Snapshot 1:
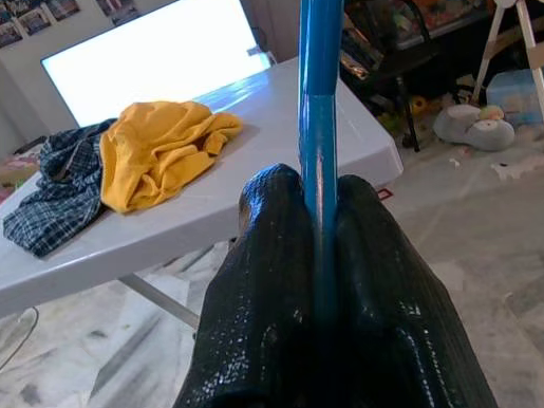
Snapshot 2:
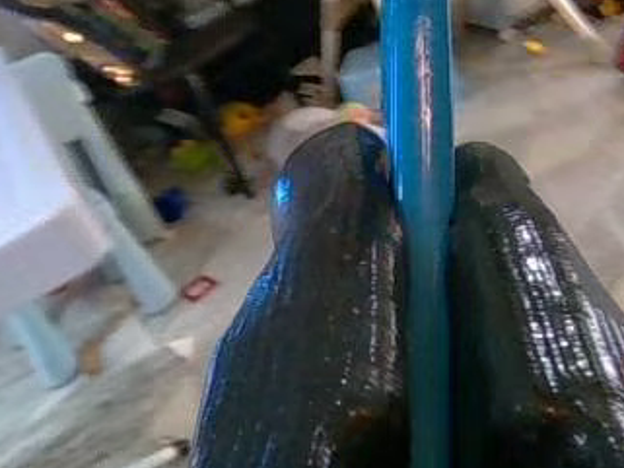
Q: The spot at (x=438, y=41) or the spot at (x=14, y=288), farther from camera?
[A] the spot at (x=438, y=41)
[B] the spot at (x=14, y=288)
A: [B] the spot at (x=14, y=288)
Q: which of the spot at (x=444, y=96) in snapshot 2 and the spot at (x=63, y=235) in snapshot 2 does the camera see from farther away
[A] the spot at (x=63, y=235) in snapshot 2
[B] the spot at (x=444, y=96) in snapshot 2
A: [A] the spot at (x=63, y=235) in snapshot 2
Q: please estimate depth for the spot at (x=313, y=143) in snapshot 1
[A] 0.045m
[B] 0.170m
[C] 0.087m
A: [C] 0.087m
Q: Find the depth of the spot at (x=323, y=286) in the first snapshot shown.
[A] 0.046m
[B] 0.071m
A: [B] 0.071m
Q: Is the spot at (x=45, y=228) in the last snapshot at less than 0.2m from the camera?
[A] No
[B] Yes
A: [A] No
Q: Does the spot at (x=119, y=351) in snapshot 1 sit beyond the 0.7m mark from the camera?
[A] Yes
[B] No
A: [A] Yes
